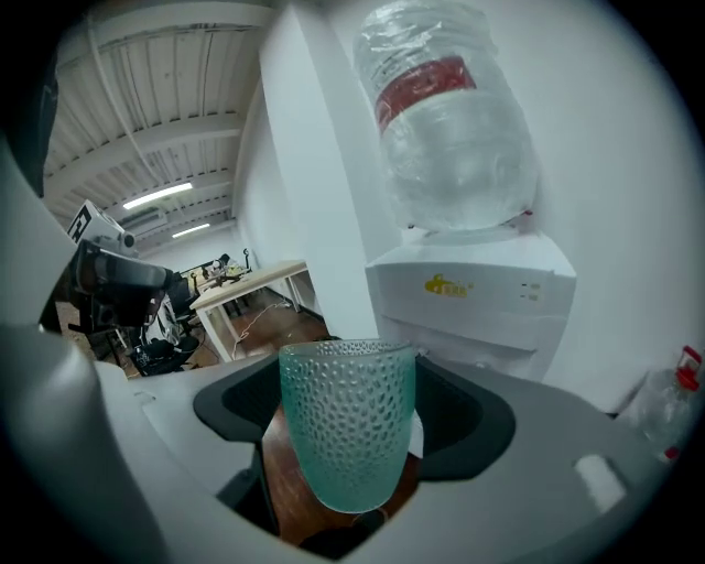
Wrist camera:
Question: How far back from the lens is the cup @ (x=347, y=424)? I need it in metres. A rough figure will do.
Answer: Around 0.06 m

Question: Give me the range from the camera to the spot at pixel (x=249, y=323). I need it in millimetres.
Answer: Around 2287 mm

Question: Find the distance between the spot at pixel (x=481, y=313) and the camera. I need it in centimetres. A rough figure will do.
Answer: Around 19 cm

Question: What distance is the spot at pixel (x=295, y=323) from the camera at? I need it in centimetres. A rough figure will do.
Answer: Around 197 cm

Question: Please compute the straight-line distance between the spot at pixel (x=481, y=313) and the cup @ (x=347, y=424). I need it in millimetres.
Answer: Around 216 mm

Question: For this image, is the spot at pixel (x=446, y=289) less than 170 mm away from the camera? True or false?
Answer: False

